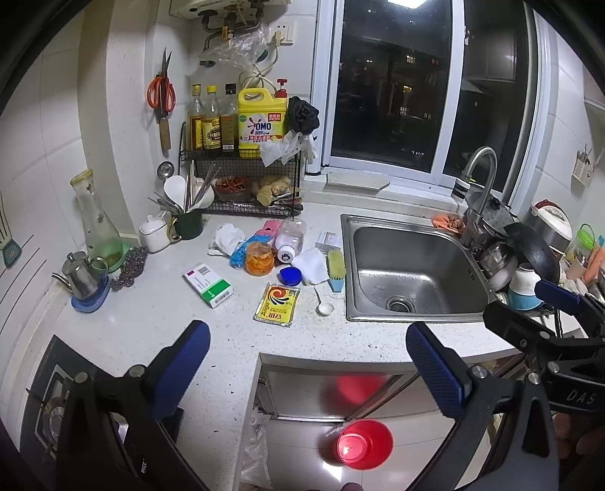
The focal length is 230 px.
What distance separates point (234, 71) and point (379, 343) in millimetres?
783

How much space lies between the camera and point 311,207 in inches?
30.06

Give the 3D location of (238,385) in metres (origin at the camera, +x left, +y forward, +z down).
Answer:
(0.102, 0.304, 0.205)

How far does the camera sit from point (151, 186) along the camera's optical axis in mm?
536

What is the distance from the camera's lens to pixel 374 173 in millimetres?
798

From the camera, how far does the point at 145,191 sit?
517mm

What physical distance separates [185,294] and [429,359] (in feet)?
1.544

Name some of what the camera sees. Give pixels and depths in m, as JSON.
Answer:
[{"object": "yellow packet", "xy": [278, 304], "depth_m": 0.433}]

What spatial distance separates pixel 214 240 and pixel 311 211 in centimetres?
32.7

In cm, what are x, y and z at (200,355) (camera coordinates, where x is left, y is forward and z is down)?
(4.9, 9.4, 4.9)

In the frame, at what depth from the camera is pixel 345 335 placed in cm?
39.0

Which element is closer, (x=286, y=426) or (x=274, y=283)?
(x=274, y=283)

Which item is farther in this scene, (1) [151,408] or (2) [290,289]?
(2) [290,289]

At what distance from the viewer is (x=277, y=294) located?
0.452 metres

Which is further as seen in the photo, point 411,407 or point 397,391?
point 411,407

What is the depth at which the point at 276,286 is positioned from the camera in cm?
47.3

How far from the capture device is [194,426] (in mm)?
236

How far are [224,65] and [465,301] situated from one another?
1030 mm
